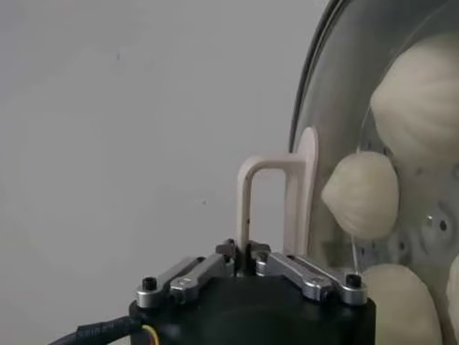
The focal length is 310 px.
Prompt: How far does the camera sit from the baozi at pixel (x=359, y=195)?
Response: Looking through the camera, the baozi at pixel (x=359, y=195) is about 24.9 centimeters away.

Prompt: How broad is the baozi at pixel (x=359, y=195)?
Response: The span of the baozi at pixel (x=359, y=195) from edge to edge is 6.0 centimeters.

